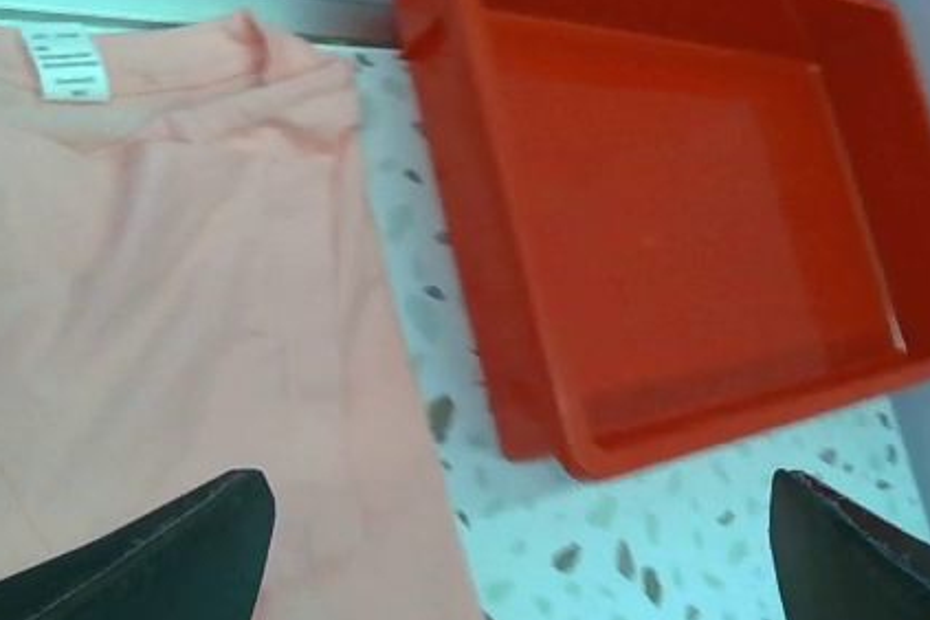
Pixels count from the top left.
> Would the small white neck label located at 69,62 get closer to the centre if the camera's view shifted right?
No.
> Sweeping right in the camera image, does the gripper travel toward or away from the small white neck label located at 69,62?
Away from.
